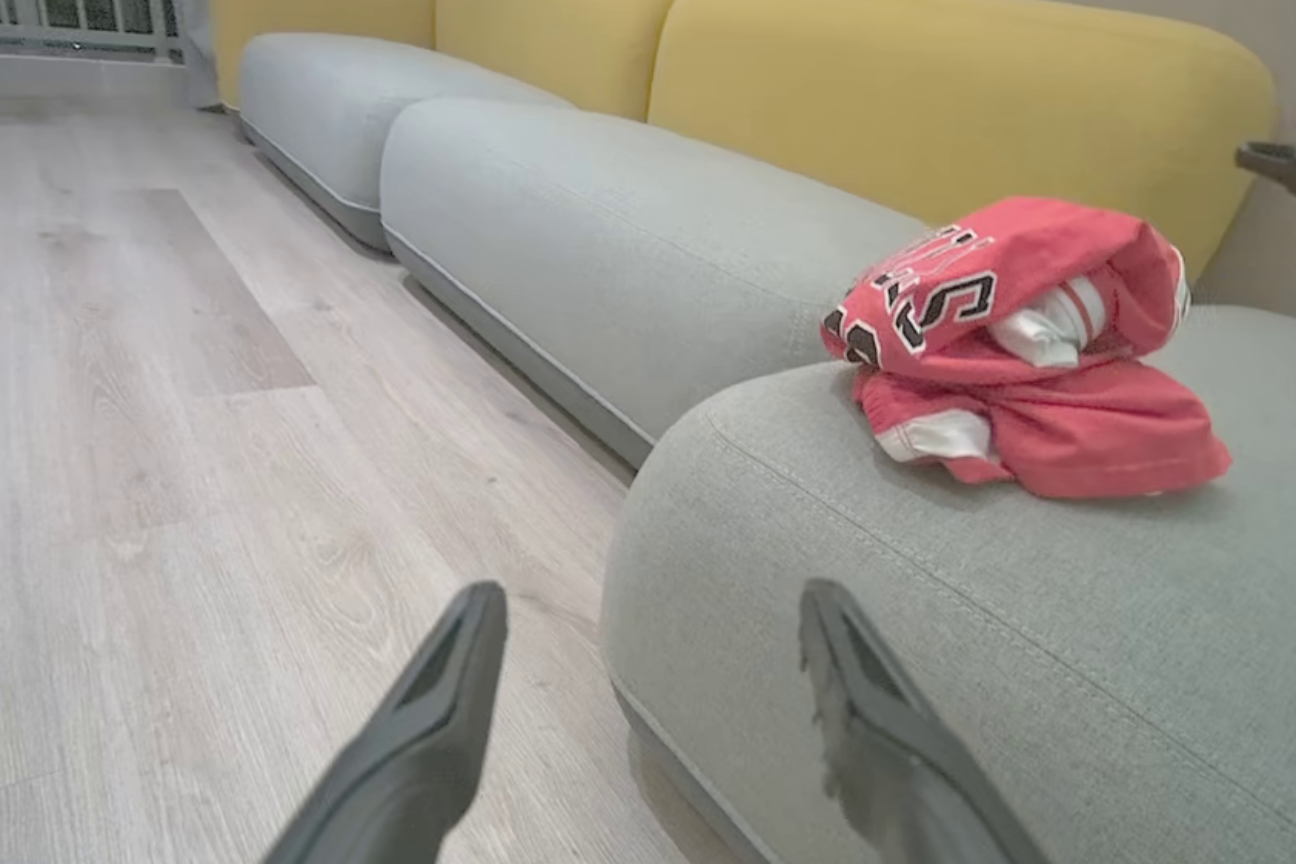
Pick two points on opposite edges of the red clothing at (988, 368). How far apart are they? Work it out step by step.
Real size ≈ 17.7 cm
Opposite edges: (856, 401), (1177, 323)
Size in pixels = sqrt((1177 - 856)^2 + (401 - 323)^2) = 330 px
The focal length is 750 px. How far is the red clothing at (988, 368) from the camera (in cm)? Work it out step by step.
Distance = focal length * real size / size in pixels = 750 * 17.7 / 330 = 40.2 cm
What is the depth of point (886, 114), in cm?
125.5
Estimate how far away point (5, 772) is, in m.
0.560
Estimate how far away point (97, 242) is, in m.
1.512
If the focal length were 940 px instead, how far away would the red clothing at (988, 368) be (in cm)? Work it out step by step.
Distance = focal length * real size / size in pixels = 940 * 17.7 / 330 = 50.4 cm
